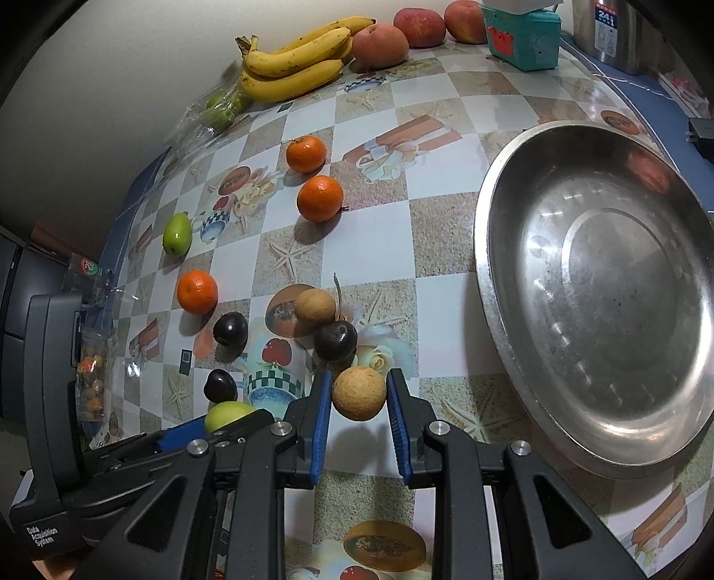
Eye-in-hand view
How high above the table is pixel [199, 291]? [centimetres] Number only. 2.5
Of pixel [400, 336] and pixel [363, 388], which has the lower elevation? pixel [400, 336]
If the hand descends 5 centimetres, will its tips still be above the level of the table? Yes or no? no
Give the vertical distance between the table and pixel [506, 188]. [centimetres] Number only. 2.5
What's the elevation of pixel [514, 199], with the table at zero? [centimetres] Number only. 1.6
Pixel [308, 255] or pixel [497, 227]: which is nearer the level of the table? pixel [308, 255]
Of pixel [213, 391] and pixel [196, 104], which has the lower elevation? pixel [213, 391]
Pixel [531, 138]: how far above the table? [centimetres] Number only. 3.2
